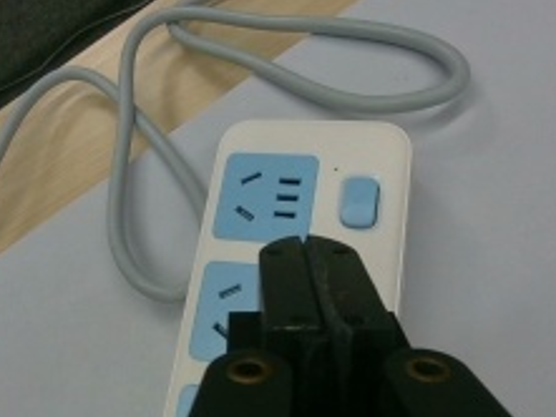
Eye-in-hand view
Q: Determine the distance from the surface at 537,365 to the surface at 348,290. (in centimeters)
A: 12.4 cm.
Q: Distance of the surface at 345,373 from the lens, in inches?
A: 3.1 in.
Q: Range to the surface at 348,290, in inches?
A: 3.6 in.
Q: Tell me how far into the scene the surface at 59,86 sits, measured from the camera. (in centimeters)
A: 30.4 cm.
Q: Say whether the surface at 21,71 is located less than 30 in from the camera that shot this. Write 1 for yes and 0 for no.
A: 0
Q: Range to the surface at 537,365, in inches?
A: 7.2 in.
